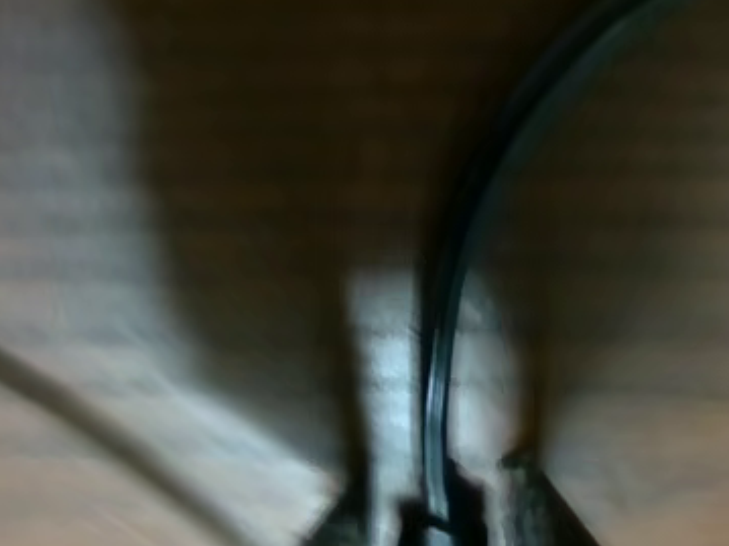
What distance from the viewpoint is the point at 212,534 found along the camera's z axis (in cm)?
9.7

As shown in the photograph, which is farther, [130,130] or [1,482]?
[1,482]

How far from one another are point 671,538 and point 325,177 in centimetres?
7.9

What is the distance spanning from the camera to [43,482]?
0.301 ft

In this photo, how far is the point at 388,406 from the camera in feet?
0.275

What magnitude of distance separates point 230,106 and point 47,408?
47mm

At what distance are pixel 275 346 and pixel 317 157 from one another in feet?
0.080

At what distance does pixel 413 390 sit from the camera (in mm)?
82

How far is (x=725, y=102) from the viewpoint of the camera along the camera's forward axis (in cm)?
6.2

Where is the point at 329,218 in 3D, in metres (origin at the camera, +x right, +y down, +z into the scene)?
(-0.003, -0.006, 0.070)

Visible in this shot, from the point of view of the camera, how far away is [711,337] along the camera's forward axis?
0.253ft

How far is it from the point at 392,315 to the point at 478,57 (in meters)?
0.030

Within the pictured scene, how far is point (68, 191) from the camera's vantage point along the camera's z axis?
69 millimetres

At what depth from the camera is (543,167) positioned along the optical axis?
6.6 cm

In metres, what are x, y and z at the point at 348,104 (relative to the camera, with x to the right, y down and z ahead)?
(-0.001, -0.016, 0.064)

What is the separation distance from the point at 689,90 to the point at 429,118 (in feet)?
0.083

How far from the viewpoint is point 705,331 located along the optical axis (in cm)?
7.6

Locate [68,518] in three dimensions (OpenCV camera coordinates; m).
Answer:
(-0.041, 0.035, 0.096)

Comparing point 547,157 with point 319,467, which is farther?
point 319,467

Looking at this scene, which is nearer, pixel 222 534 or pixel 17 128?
pixel 17 128

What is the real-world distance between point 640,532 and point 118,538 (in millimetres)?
79
